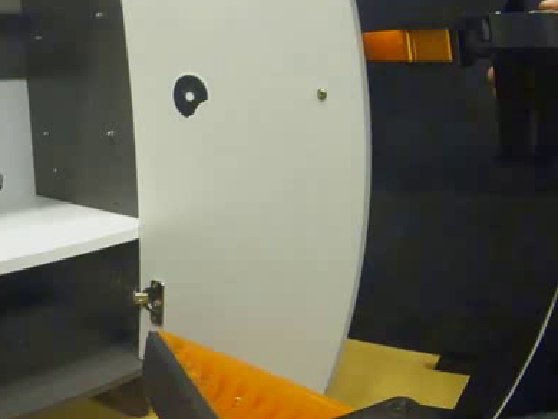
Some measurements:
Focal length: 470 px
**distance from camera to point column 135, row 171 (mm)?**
It's roughly 482 millimetres from the lens.

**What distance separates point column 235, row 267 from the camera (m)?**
Maybe 0.421 metres.

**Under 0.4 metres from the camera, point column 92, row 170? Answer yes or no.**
no

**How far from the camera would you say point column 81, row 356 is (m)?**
I'd estimate 0.513 metres.

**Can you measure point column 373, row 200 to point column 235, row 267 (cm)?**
71.4 centimetres or so.

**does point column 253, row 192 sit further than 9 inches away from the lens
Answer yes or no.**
yes

